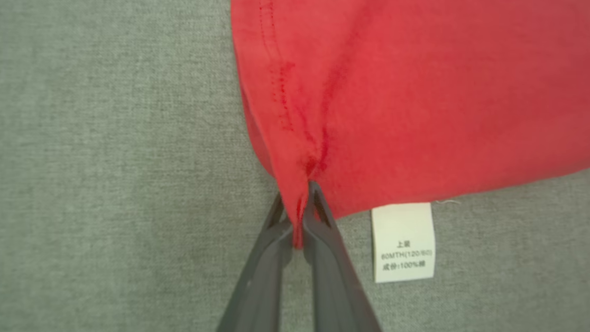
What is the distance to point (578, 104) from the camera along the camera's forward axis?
0.394 ft

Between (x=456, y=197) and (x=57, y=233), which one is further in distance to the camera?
(x=456, y=197)

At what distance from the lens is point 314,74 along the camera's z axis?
103mm

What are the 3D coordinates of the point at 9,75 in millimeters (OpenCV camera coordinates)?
(-111, -35, 93)

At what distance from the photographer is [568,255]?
0.365ft

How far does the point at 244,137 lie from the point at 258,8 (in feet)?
0.19

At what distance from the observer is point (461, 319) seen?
0.337 ft

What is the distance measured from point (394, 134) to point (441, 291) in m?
0.07

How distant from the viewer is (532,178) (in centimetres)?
11.4

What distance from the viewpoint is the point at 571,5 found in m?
0.14

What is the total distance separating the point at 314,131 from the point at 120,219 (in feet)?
0.25

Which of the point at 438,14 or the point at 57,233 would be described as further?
the point at 438,14

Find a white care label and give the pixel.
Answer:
(403, 242)

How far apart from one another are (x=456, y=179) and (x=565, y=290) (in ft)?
0.24

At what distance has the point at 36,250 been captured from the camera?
0.278 ft

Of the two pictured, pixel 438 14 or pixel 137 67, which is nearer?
pixel 137 67

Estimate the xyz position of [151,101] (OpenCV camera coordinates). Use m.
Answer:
(-0.055, -0.025, 0.097)

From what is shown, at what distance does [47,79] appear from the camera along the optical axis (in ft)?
0.31
